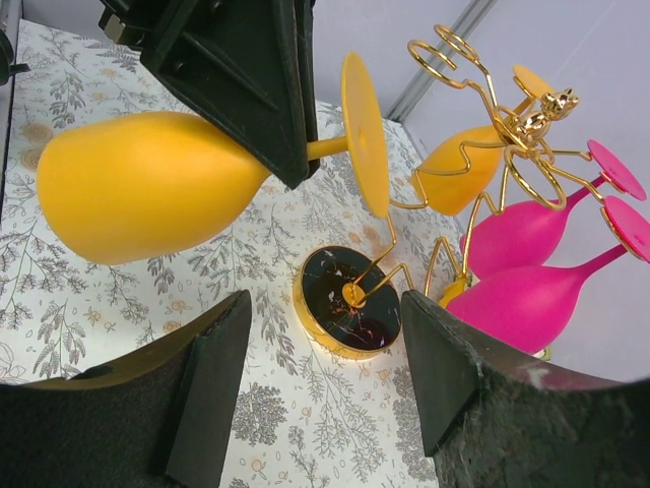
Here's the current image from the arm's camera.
Query: What's the depth of pixel (x=114, y=340) in this frame? In millimeters, please. Return JSON.
Result: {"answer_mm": 356}
Query: I'd like to know the distance between pixel (x=114, y=340) and pixel (x=577, y=28). In millimeters, please. Return JSON.
Result: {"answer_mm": 793}
Query: I want to know how far pixel (x=555, y=69) is from the camera. In millimeters, please. Return JSON.
Result: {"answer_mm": 666}
Query: How much greater is the camera distance to pixel (x=314, y=238) than to pixel (x=96, y=275)? In millimeters, please. Return JSON.
Result: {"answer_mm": 180}
Query: Which one is closer up, pixel (x=382, y=416) or pixel (x=547, y=318)? Return JSON.
Result: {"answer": "pixel (x=547, y=318)"}
Query: What is the direct line distance between pixel (x=382, y=416) and pixel (x=555, y=69)? In millimeters, please. Return JSON.
Result: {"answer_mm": 628}
Query: how far apart pixel (x=96, y=275) and pixel (x=547, y=318)
In millimeters, please. Return JSON.
Result: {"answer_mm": 409}
Query: Pixel (x=577, y=28) — depth? In millimeters, please. Return JSON.
Result: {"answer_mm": 638}
